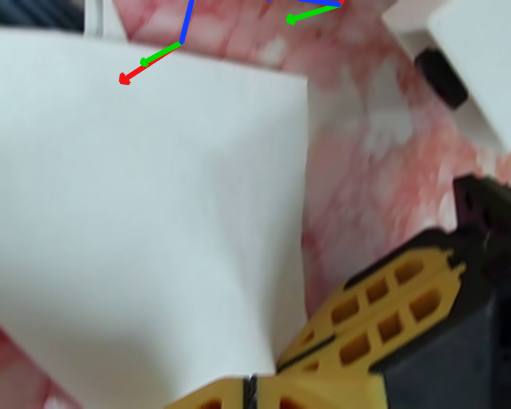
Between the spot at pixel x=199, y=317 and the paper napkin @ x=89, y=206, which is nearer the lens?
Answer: paper napkin @ x=89, y=206
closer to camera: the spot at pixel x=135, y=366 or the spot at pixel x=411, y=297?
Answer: spot at pixel x=135, y=366
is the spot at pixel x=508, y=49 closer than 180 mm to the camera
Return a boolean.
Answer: True
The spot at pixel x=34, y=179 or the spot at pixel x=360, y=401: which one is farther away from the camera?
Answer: spot at pixel x=360, y=401
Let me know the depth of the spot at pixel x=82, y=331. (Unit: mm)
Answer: 105
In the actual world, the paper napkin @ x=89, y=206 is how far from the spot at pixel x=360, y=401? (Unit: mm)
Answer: 84
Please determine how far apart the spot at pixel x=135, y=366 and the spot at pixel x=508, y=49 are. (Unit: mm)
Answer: 111
